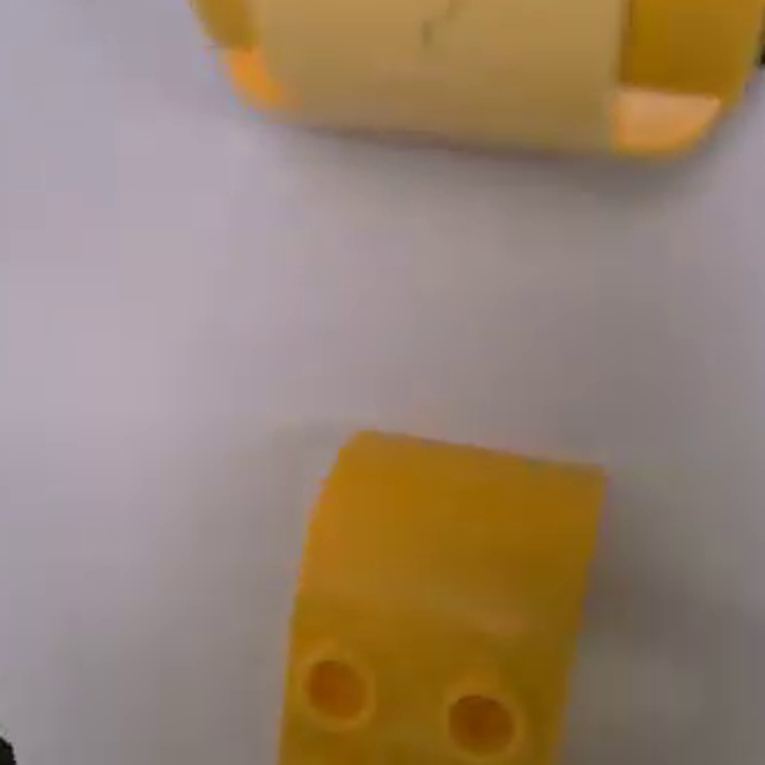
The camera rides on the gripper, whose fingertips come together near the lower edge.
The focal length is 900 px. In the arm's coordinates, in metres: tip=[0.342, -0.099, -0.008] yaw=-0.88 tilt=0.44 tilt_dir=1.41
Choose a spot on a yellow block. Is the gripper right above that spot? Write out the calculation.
Yellow block: pixel (436, 628)
Where the gripper would land: (439, 740)
Error right in the image ≈ 0.000 m
Error up in the image ≈ 0.012 m
Image right, in the arm's axes = (cos(yaw), sin(yaw)) = (cos(-0.88), sin(-0.88)) = (0.637, -0.771)
Image up, in the arm's axes = (-sin(yaw), cos(yaw)) = (0.771, 0.637)
Move = error right × image right + error up × image up = 0.000 × (0.637, -0.771) + 0.012 × (0.771, 0.637) = (0.009, 0.008) m
Goal = tip + move = (0.342, -0.099) + (0.009, 0.008) = (0.351, -0.091) m
Length of the move = √(0.009² + 0.008²) = 0.012 m
Lined up (within 0.02 m)? 0.012 < 0.02, so yes
